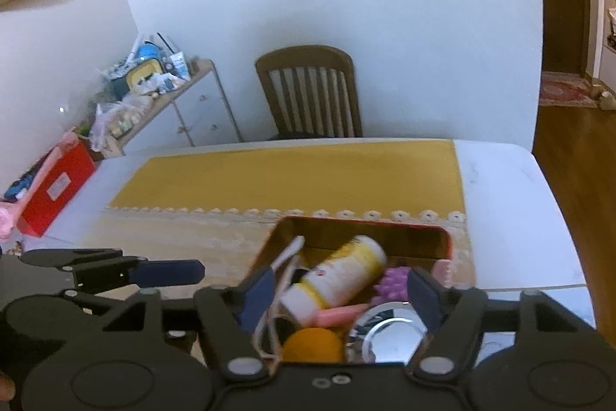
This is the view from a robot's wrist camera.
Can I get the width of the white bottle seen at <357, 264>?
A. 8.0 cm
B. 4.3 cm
B
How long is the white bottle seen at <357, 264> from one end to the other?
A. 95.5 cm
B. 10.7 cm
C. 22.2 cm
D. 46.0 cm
B
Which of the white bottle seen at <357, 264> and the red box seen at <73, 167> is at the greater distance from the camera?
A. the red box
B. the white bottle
A
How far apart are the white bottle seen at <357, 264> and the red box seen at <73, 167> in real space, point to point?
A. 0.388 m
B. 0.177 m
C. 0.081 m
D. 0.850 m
D
